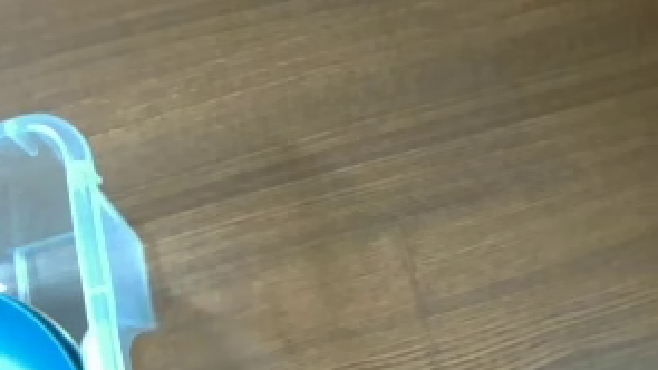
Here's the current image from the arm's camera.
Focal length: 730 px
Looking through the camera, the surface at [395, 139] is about 46 cm away.
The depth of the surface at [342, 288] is 43 cm.
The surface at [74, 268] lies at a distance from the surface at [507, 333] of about 26 cm.
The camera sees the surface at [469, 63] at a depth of 47 cm.
